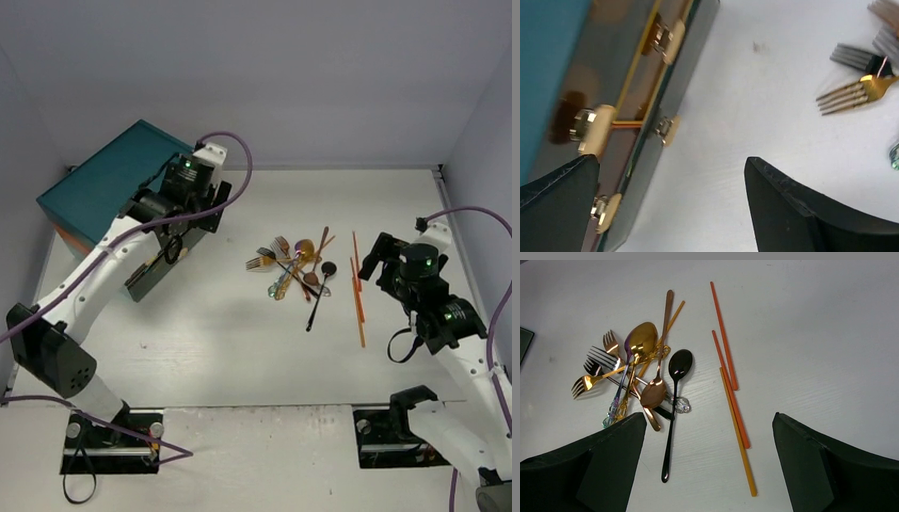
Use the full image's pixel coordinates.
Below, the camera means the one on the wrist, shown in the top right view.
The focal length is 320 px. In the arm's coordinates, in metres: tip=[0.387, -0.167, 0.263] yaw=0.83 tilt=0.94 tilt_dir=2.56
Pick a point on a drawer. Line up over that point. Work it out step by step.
Drawer: at (674, 100)
Spot straight below the gripper: (722, 148)
Offset right in the picture ≈ -0.051 m
Offset up in the picture ≈ 0.055 m
Picture right, in the arm's axes = (cos(yaw), sin(yaw)) = (cos(0.83), sin(0.83)) = (0.675, 0.738)
Picture up, in the arm's axes = (-sin(yaw), cos(yaw)) = (-0.738, 0.675)
Move = offset right · picture right + offset up · picture up = -0.051 · (0.675, 0.738) + 0.055 · (-0.738, 0.675) = (-0.075, -0.001) m
Target = tip + move = (0.387, -0.167) + (-0.075, -0.001) = (0.312, -0.168) m
Distance to move = √((-0.075)² + (-0.001)²) = 0.075 m
Lined up before moving (within 0.02 m)? 0.075 ≥ 0.02, so no
